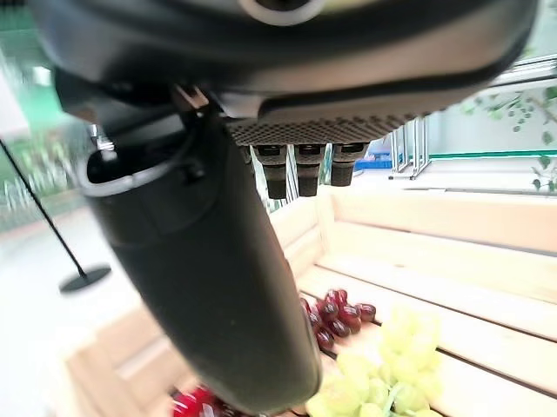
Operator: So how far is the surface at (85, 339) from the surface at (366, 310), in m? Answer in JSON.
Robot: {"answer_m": 0.334}
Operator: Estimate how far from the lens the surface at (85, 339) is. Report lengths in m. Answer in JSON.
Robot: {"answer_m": 0.266}
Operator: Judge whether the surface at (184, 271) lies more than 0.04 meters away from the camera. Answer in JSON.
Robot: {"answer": true}
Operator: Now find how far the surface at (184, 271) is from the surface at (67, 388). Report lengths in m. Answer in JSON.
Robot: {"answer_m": 0.293}
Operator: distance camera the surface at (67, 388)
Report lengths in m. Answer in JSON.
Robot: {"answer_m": 0.239}
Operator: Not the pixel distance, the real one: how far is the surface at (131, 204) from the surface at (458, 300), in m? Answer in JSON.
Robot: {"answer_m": 0.413}
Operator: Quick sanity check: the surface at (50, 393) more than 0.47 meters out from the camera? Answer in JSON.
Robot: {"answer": false}
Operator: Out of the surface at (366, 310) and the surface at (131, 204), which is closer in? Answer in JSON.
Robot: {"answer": "surface at (131, 204)"}
